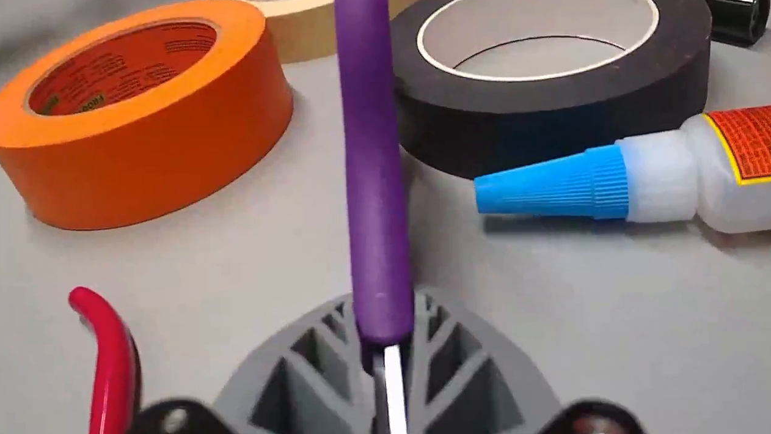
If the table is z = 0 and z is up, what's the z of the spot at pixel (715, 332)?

roughly 0.0 cm

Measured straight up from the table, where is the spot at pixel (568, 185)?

roughly 1.5 cm

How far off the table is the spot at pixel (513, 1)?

roughly 1.8 cm

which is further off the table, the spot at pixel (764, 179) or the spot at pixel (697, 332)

the spot at pixel (764, 179)

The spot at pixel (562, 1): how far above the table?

roughly 1.6 cm

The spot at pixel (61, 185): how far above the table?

roughly 2.0 cm

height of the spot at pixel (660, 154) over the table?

roughly 1.9 cm

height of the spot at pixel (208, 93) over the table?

roughly 3.4 cm

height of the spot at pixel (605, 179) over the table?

roughly 1.7 cm

